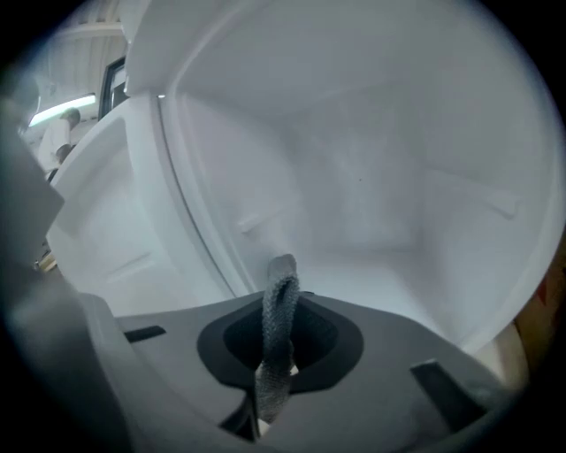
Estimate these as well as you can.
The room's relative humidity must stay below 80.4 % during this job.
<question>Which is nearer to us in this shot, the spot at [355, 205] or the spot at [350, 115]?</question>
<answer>spot at [350, 115]</answer>
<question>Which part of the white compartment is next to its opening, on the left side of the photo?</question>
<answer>Door</answer>
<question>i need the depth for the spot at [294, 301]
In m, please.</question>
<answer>0.08</answer>
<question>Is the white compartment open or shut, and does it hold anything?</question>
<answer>Open and empty</answer>
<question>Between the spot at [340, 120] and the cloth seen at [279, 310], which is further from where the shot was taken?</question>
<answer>spot at [340, 120]</answer>
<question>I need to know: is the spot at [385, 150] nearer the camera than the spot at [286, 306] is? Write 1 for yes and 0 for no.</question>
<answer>0</answer>
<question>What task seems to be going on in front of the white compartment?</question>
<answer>A gripper seems to be using a grey cloth to wipe the inside of a white compartment.</answer>
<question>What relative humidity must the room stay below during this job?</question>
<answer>The room's relative humidity must stay below 80.4 %.</answer>
